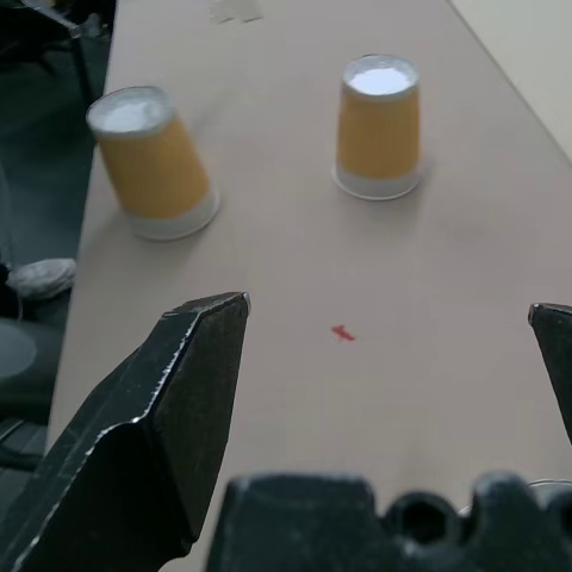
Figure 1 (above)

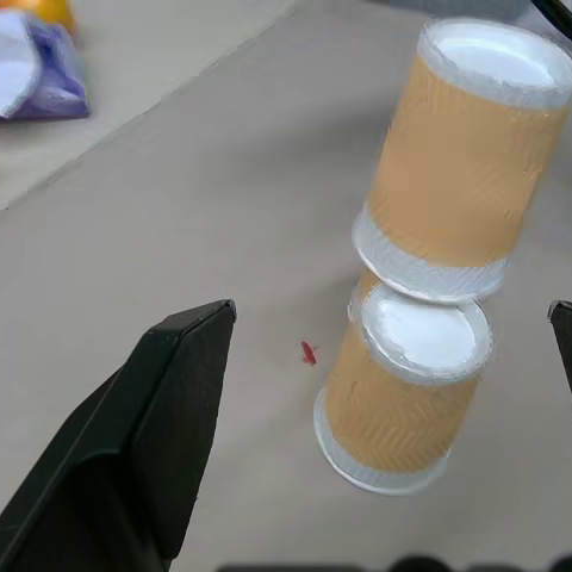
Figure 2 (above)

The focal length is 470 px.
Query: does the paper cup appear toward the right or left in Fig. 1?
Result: left
